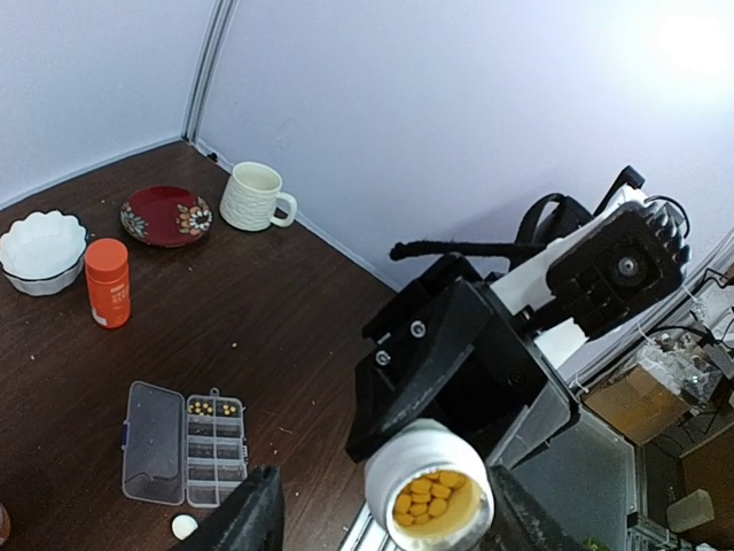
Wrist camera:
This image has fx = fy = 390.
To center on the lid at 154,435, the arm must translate left.
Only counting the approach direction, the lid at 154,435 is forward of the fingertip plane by 18.8 cm.
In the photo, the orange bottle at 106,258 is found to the left of the gripper.
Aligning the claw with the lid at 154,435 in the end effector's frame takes 24.5 cm to the left and 20.4 cm down.
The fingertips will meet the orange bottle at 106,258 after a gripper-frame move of 30.1 cm to the left, 3.0 cm down and 26.6 cm forward.
